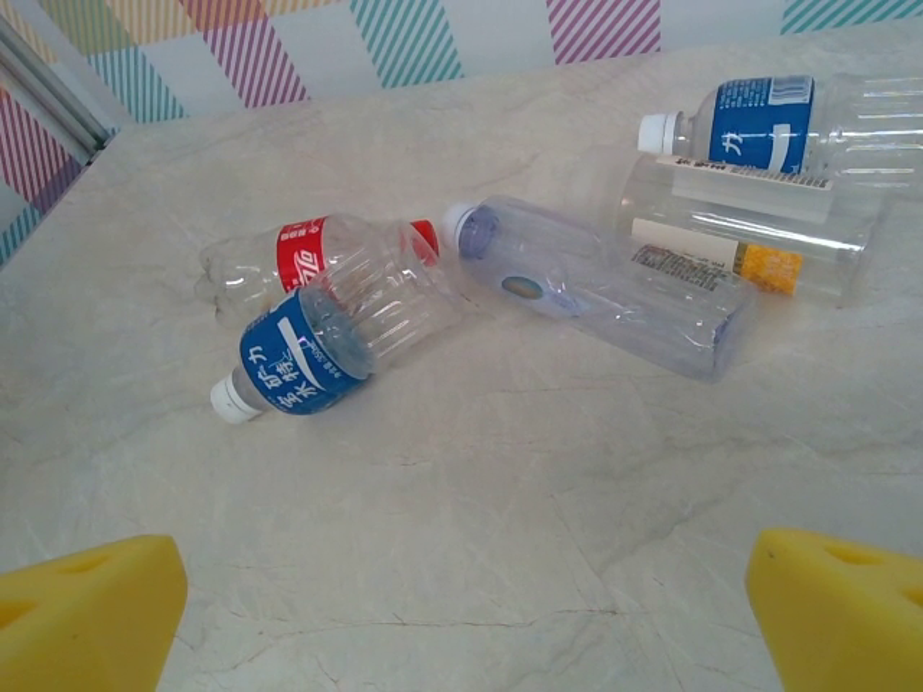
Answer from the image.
the blue-label bottle at (312,359) sideways correction:
8 cm left
end effector tip to the red-label bottle at (316,251) distance:
28 cm
